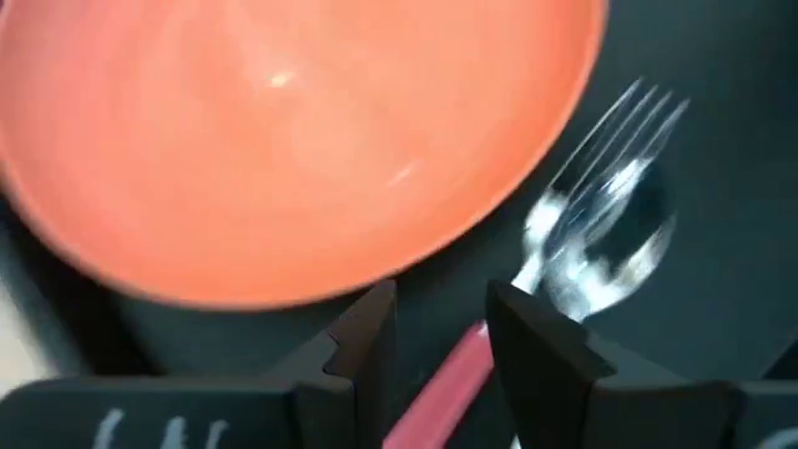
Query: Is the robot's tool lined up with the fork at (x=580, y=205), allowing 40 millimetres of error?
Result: No
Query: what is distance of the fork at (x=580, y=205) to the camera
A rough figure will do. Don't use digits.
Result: One hundred fifty-six millimetres
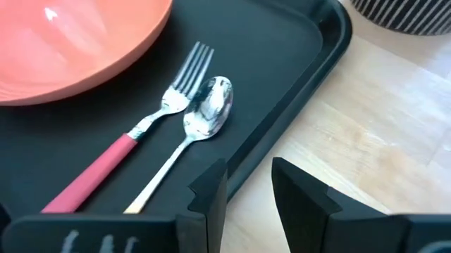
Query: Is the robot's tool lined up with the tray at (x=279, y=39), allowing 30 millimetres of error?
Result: No
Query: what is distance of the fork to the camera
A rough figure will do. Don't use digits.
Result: Two hundred six millimetres
